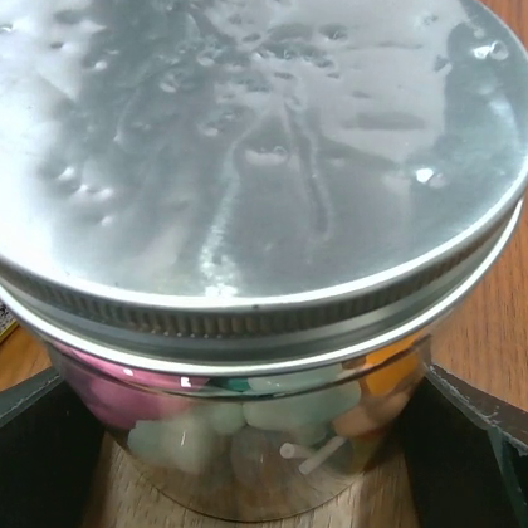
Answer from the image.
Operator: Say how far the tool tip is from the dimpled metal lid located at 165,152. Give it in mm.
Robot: About 99 mm straight-line.
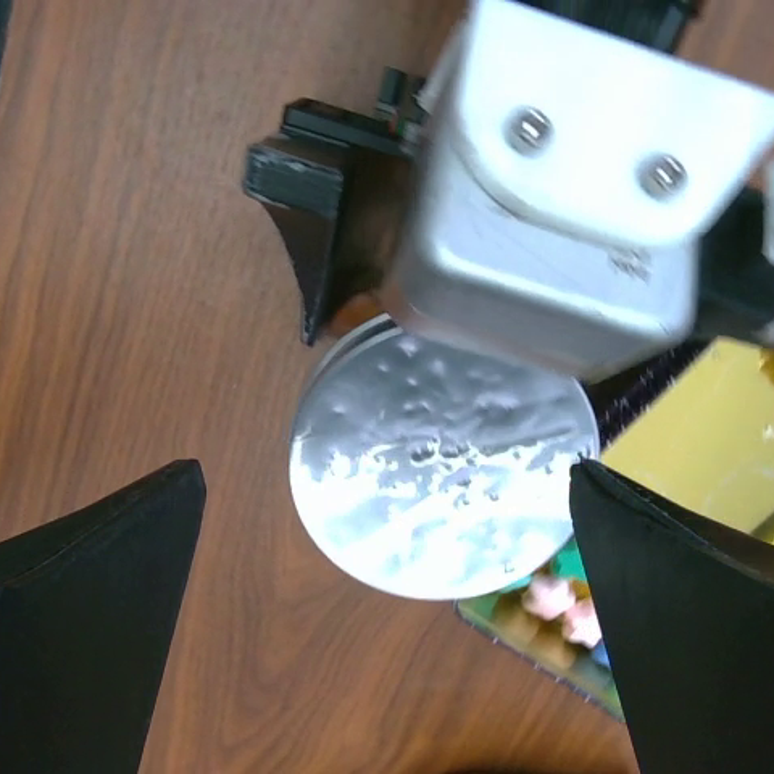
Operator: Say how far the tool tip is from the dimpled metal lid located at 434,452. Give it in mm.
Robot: About 24 mm straight-line.
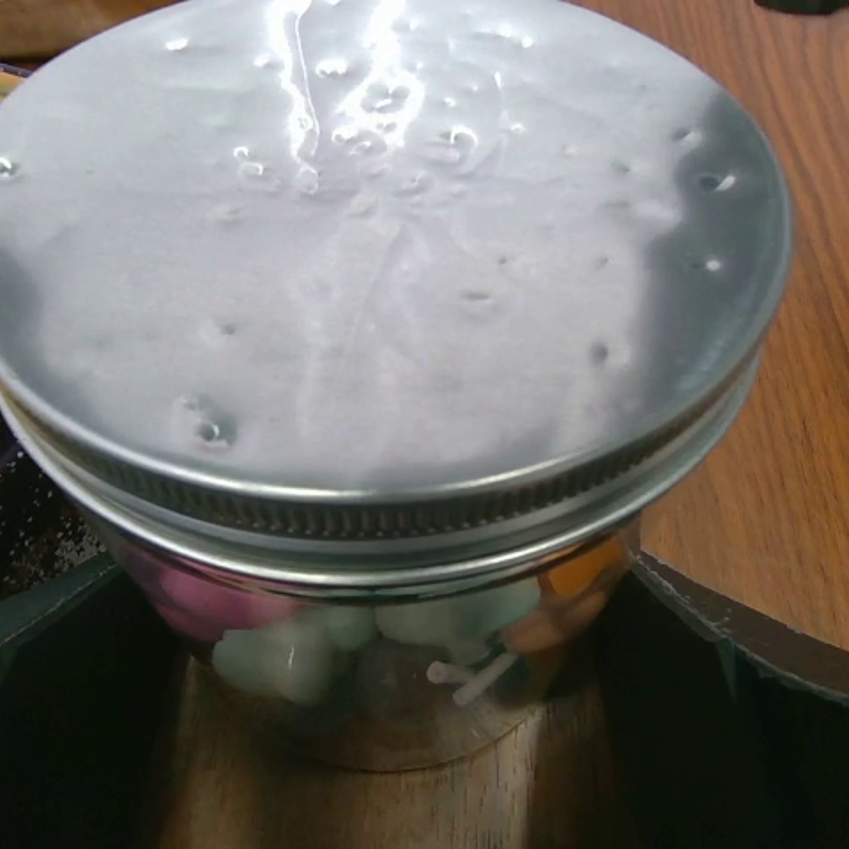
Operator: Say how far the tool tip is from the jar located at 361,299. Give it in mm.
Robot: About 95 mm straight-line.
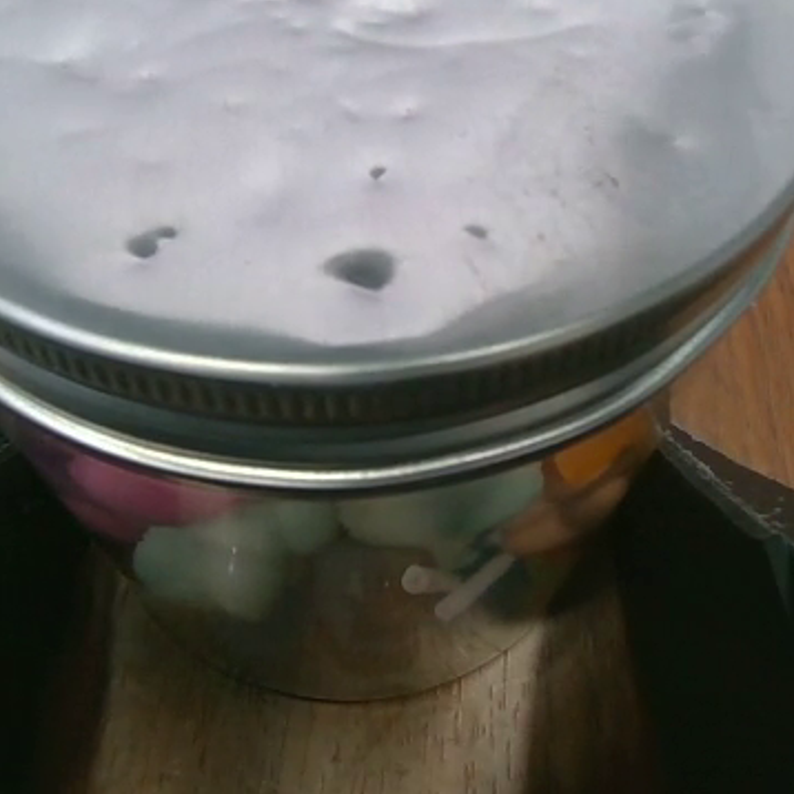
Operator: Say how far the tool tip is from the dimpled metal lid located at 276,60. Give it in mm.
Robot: About 94 mm straight-line.
